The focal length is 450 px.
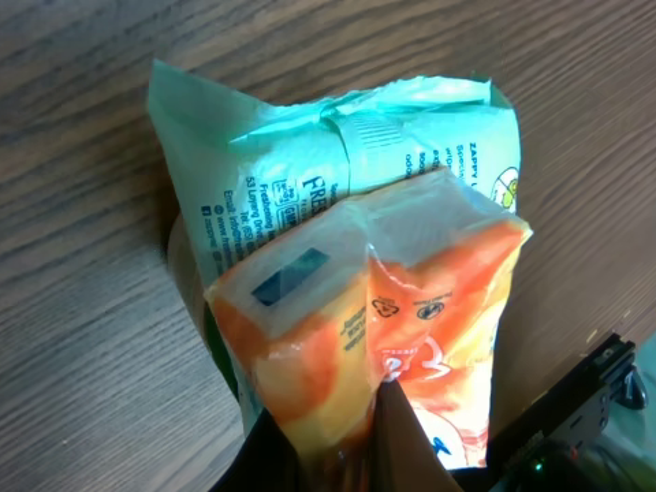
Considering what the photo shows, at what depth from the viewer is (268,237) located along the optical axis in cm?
7.9

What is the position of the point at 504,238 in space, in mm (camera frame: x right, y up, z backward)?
(29, 1, -73)

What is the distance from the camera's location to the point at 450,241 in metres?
0.07

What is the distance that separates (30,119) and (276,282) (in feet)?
0.42

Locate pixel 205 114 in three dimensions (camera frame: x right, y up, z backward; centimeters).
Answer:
(-2.1, 2.2, -7.4)

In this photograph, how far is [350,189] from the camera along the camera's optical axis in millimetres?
83

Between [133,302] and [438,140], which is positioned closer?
[438,140]

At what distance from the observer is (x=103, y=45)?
146 mm

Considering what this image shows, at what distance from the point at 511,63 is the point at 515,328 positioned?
192 mm

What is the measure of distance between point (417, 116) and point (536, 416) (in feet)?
1.25

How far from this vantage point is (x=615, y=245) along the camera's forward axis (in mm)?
362

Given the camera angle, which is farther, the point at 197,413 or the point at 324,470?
the point at 197,413

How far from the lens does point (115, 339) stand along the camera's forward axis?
7.26 inches

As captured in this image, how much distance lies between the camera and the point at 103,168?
0.523 feet

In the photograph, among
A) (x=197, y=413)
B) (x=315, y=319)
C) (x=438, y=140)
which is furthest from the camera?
(x=197, y=413)

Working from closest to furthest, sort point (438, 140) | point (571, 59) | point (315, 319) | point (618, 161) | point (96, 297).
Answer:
point (315, 319) < point (438, 140) < point (96, 297) < point (571, 59) < point (618, 161)

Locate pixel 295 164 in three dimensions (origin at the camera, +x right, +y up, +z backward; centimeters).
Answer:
(-0.6, 1.4, -7.8)

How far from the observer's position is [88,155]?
0.510ft

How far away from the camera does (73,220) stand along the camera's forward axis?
6.32 inches

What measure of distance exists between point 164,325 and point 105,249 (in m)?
0.04

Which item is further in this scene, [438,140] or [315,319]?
[438,140]

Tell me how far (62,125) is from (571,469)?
0.40 meters

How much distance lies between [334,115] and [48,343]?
0.510ft
